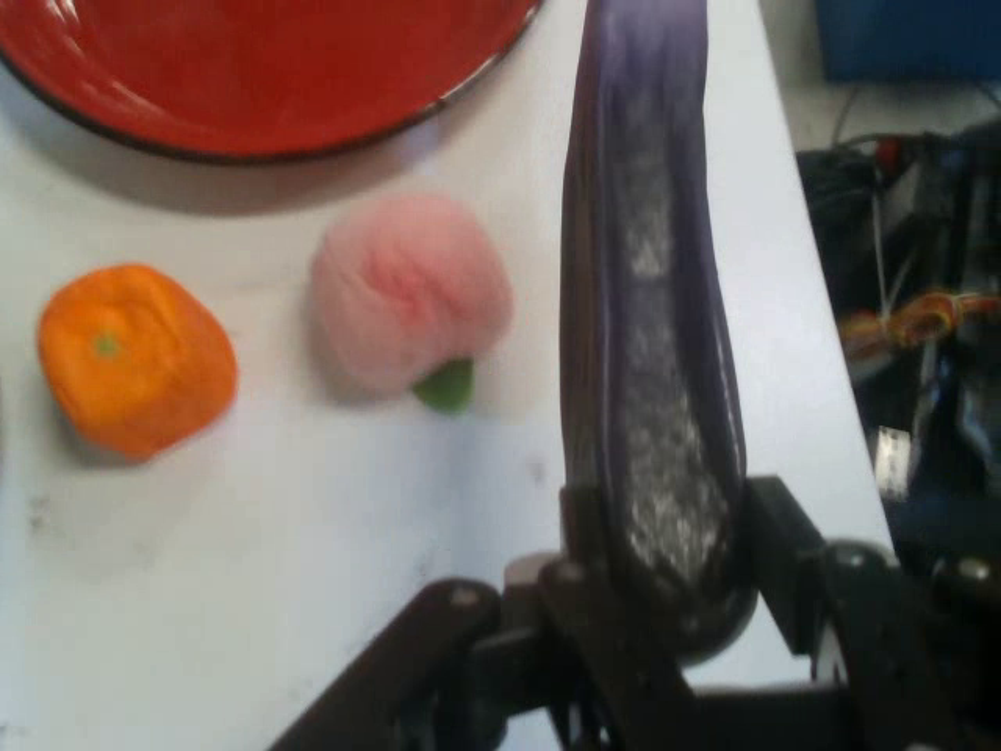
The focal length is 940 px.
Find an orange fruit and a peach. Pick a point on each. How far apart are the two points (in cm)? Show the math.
Orange fruit: pixel (135, 357), depth ≈ 30.6 cm
Peach: pixel (410, 305), depth ≈ 30.6 cm
Gap across the image ≈ 9.0 cm
Depth gap = 30.6 − 30.6 = 0.0 cm
Total distance = √(gap across the image² + depth gap²) = √(9.0² + 0.0²) = 9.0 cm
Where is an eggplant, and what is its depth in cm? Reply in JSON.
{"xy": [642, 346], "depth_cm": 18.4}
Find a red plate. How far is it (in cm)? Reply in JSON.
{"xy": [236, 80], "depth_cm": 38.4}
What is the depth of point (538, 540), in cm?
34.6
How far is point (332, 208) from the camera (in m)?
0.377
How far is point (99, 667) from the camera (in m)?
0.327
